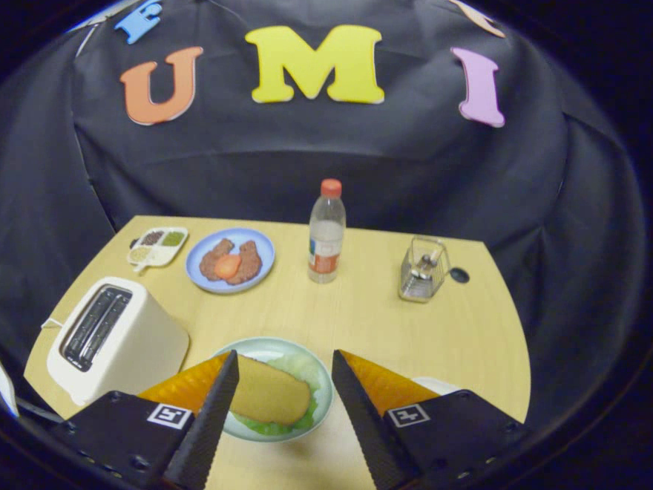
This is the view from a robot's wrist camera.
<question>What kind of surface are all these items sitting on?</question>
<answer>They are on a light wood-coloured tabletop.</answer>
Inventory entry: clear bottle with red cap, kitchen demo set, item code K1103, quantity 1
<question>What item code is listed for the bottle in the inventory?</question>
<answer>K1103</answer>
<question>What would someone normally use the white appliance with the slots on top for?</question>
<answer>It is a toaster, used for browning slices of bread.</answer>
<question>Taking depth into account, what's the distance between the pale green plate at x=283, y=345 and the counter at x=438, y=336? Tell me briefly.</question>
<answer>28 cm</answer>
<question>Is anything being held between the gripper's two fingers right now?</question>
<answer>No, the gripper is open and holding nothing.</answer>
